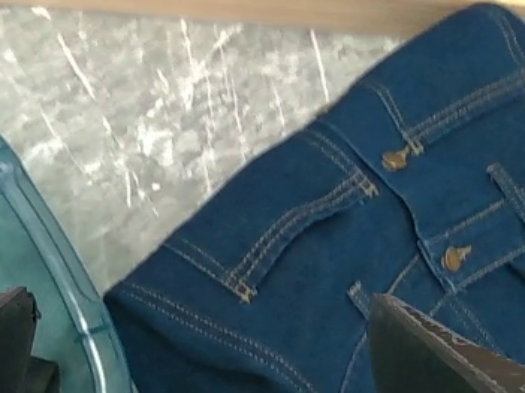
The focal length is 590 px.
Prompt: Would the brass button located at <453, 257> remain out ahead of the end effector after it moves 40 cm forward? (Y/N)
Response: N

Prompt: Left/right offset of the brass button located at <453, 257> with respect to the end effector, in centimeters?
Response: right: 15.8

